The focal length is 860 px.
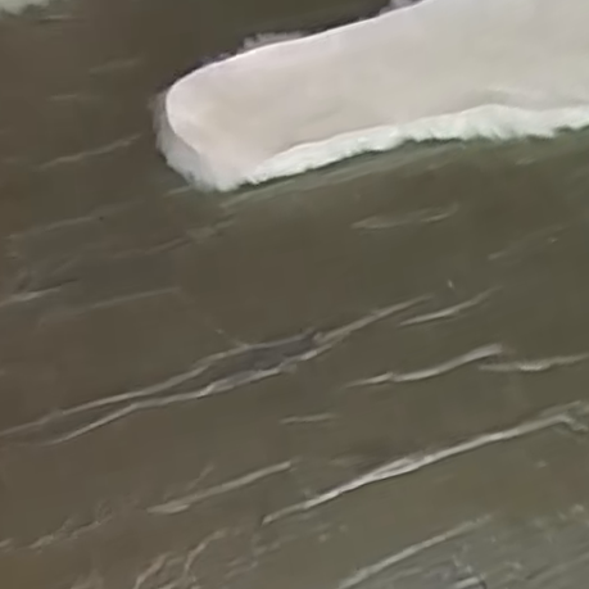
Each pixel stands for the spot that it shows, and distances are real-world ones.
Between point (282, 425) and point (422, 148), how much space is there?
0.157 m

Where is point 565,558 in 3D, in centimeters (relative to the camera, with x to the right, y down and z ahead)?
(10.2, 10.0, 32.1)

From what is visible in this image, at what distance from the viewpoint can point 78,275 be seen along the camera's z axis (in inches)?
14.63

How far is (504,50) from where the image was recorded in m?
0.428

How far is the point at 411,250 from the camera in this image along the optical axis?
38.5cm

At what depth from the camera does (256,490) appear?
1.080 feet

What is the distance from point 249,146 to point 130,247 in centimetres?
7.0

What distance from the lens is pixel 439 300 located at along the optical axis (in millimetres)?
374

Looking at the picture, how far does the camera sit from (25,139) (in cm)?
40.8

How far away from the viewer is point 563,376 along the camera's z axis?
0.357 meters

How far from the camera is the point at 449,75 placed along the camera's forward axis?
420 mm

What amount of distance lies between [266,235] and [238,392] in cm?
7.8

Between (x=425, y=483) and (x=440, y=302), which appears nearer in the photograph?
(x=425, y=483)

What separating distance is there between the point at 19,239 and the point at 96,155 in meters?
0.057

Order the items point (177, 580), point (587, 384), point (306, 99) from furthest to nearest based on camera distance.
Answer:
point (306, 99), point (587, 384), point (177, 580)

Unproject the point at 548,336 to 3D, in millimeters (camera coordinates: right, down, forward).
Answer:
(109, 18, 365)

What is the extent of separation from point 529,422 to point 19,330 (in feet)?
0.703

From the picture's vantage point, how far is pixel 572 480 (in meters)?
0.336

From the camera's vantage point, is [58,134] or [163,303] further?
[58,134]

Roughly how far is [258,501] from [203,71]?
20.7 centimetres

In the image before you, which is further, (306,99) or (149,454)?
(306,99)

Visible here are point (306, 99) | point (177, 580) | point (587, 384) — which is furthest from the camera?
point (306, 99)

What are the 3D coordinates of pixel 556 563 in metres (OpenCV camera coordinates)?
(0.098, 0.101, 0.320)
